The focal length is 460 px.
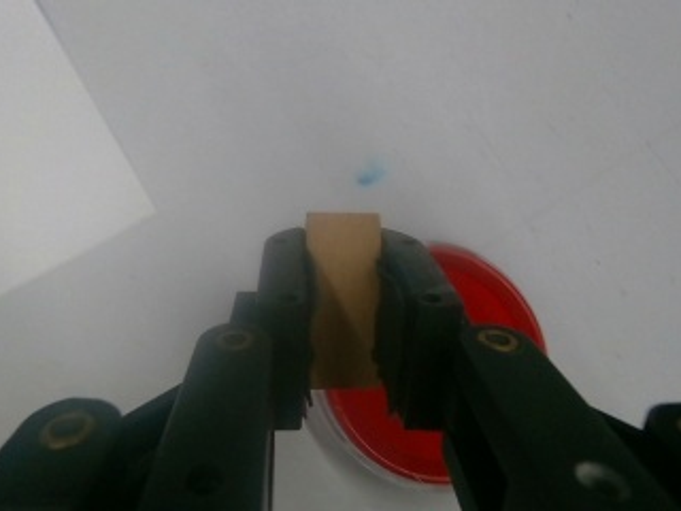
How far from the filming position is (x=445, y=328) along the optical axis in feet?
0.256

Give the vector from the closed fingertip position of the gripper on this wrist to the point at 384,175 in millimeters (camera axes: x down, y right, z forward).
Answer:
(-37, 17, 69)

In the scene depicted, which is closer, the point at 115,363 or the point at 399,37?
the point at 115,363

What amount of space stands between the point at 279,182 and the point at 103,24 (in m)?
0.095

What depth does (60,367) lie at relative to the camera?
0.465 ft

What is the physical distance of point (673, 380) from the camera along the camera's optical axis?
18.6 cm

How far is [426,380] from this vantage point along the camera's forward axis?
79mm

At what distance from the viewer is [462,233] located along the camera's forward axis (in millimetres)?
183

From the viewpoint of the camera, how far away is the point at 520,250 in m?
0.186

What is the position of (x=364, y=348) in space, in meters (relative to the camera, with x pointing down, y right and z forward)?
(0.019, 0.005, 0.098)

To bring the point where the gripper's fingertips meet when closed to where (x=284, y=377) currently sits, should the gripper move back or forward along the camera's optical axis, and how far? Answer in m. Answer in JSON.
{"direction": "back", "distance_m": 0.036}

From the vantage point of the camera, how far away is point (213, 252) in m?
0.161

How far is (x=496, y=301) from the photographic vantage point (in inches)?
6.51

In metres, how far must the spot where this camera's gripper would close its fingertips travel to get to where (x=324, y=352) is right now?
0.021

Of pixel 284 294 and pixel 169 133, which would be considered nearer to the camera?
pixel 284 294

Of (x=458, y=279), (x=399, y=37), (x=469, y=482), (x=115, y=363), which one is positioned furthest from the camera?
(x=399, y=37)

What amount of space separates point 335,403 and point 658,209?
6.34 inches

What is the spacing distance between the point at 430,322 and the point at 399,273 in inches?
0.55

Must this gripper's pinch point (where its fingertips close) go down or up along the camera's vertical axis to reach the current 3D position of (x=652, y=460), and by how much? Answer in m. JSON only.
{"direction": "down", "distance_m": 0.020}

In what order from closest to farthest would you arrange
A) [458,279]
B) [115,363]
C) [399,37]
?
[115,363]
[458,279]
[399,37]

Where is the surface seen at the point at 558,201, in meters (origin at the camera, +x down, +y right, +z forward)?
(-0.022, 0.088, 0.195)

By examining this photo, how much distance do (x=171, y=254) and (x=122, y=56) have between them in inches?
3.25

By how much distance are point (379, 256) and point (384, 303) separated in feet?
0.038

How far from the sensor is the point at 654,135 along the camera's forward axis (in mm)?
214

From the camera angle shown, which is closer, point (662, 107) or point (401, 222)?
point (401, 222)

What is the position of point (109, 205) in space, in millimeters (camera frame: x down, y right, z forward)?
(-18, -82, 157)
